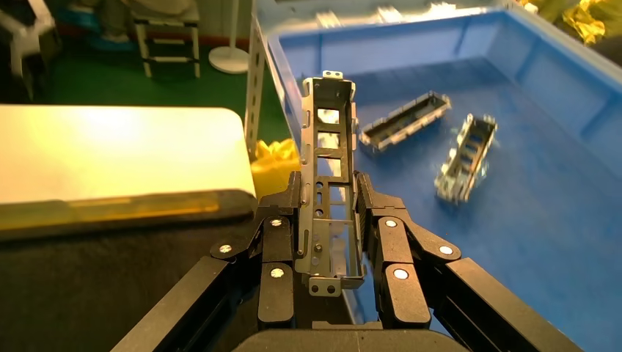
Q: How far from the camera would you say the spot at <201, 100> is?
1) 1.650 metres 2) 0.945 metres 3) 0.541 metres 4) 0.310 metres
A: 1)
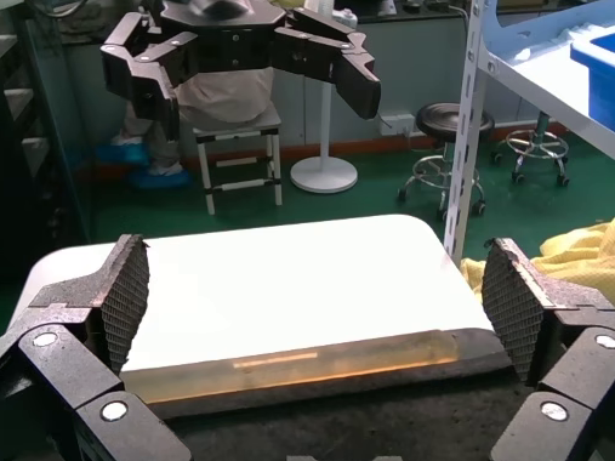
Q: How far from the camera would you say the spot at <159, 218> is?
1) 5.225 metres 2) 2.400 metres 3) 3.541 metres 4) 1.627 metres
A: 2)
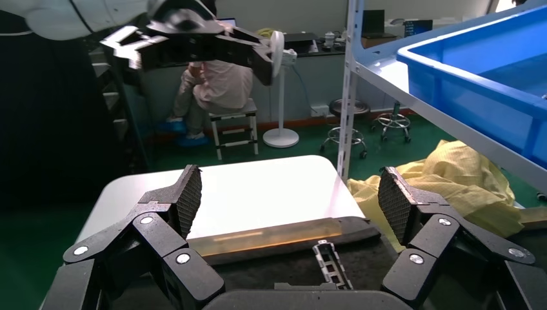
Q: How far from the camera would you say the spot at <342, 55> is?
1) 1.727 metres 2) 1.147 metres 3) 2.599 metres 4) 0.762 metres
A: 3)
